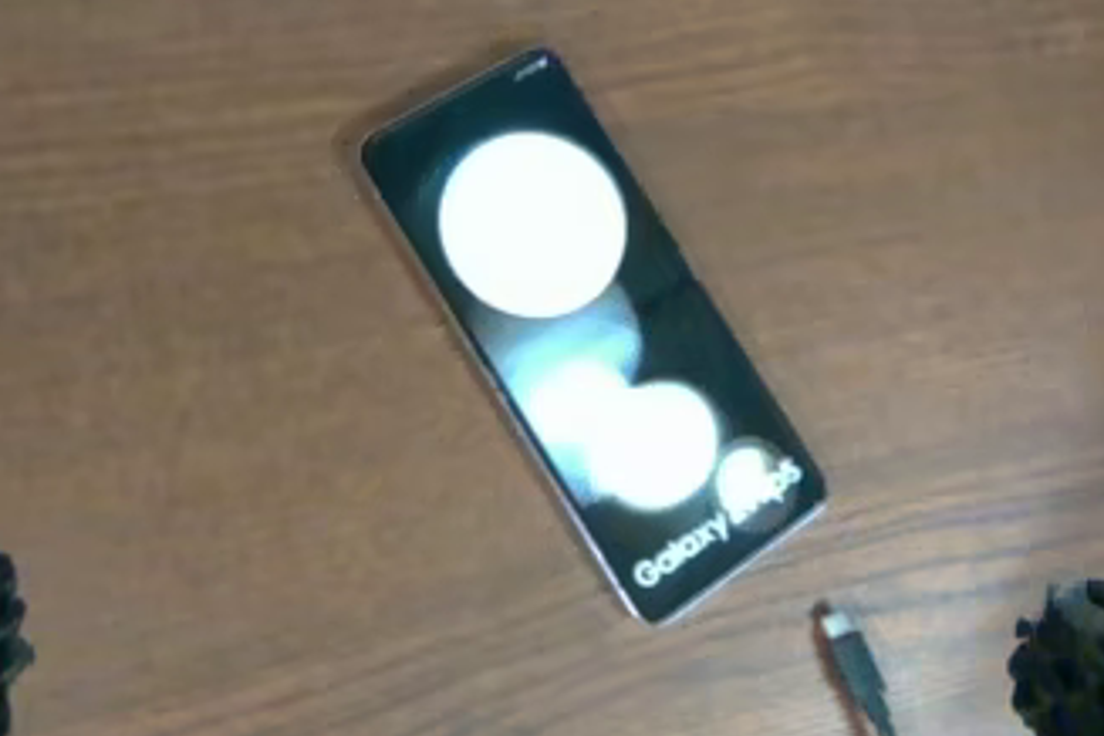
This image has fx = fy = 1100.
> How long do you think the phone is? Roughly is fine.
Approx. 166 millimeters.
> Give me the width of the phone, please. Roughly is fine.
Approx. 69 millimeters.
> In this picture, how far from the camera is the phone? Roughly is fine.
Approx. 323 millimeters.
